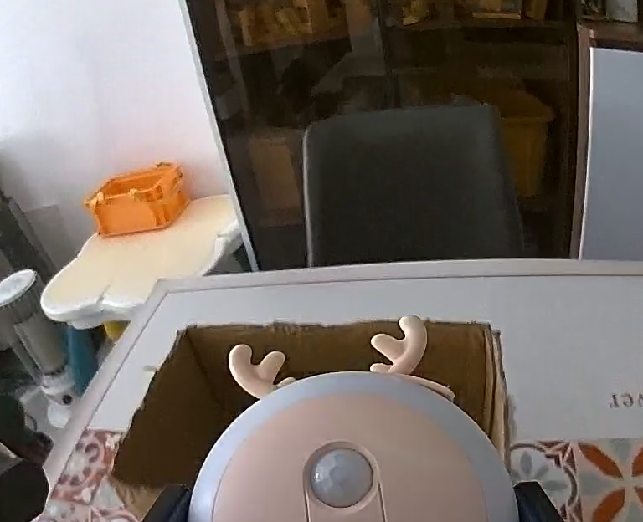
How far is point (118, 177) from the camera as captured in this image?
1.70 metres

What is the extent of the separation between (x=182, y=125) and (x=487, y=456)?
5.544ft

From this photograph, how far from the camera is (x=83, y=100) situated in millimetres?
1633

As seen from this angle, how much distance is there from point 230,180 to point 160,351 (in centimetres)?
75.5

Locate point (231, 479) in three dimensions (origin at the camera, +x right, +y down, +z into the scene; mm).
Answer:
(-19, 43, 96)

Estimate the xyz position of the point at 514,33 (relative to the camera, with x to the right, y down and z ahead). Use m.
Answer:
(0.432, -0.552, 1.067)

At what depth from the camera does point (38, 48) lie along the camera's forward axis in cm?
154.6

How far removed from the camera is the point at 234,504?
92 mm

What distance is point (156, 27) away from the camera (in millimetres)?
1471

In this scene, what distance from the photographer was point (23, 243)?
171.0 centimetres

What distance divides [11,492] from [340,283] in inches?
22.95

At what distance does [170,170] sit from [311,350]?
1383 mm

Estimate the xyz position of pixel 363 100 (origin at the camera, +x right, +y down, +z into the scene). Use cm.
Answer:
(9.8, -39.5, 121.8)

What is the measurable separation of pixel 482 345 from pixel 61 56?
1784mm

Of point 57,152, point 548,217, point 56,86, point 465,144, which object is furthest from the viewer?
point 57,152

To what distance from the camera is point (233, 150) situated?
50.56 inches

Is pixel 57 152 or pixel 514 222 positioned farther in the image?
pixel 57 152

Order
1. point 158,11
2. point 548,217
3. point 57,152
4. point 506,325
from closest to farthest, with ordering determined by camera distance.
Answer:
1. point 506,325
2. point 548,217
3. point 158,11
4. point 57,152

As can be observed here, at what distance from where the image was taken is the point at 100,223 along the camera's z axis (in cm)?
160.2

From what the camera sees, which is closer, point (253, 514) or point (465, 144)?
point (253, 514)

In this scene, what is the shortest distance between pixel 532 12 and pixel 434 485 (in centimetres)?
117.2

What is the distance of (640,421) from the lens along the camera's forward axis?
0.40 m

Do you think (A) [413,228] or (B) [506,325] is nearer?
(B) [506,325]
